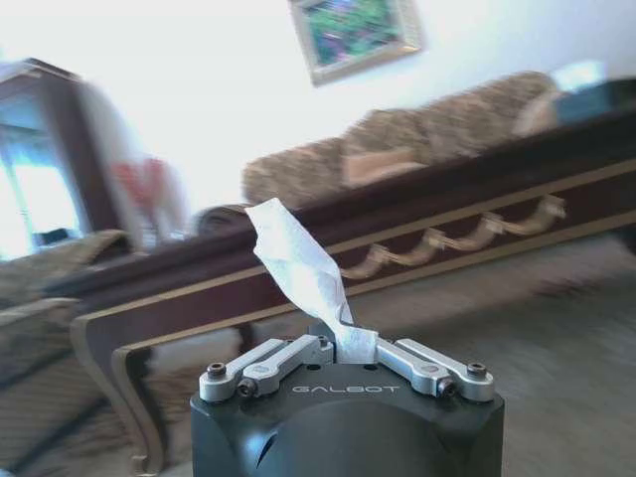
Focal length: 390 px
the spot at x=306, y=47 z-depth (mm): 2673
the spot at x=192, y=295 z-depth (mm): 811
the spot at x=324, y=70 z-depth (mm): 2678
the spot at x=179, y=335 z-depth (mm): 828
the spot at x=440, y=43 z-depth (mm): 2556
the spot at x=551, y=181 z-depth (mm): 686
